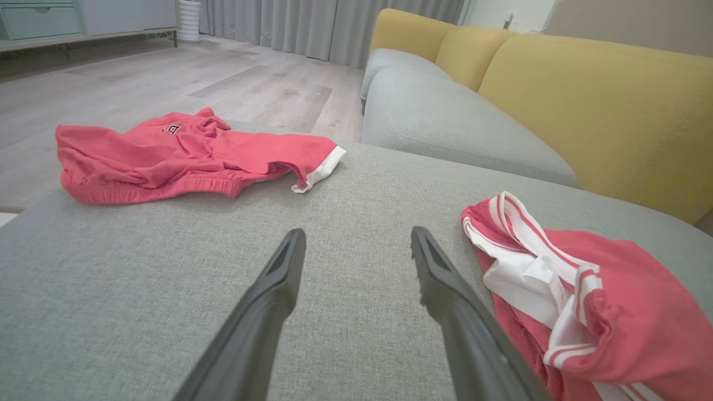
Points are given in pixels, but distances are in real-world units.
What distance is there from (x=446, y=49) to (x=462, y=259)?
8.378 ft

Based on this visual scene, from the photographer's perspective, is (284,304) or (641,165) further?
(641,165)

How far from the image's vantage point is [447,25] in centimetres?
250.5

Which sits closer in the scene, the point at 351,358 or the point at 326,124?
the point at 351,358

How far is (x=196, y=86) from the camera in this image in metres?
1.694

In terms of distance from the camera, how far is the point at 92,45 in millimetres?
1972

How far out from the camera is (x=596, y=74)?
0.794m

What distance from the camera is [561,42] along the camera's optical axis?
3.336 feet

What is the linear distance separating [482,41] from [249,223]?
1.944m

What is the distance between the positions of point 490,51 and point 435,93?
817 mm

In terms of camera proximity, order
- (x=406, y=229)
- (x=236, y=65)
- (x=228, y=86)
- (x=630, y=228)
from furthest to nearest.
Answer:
(x=236, y=65)
(x=228, y=86)
(x=630, y=228)
(x=406, y=229)

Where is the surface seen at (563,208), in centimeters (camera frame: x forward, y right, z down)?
(39.1, 30.3, -0.5)

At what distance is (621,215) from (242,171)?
0.577m

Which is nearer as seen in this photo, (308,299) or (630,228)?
(308,299)

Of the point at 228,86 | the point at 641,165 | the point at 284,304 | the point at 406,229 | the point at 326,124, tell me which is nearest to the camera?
the point at 284,304

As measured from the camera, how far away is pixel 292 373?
0.540ft

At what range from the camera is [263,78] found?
83.72 inches

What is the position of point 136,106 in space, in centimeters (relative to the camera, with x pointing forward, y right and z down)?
(128.1, -106.8, -51.2)

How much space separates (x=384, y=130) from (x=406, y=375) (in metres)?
0.656

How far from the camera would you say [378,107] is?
0.953m

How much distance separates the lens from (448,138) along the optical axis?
0.694m

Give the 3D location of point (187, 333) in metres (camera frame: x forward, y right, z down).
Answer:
(0.170, -0.107, 0.077)

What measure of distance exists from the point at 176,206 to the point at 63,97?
165.1 cm
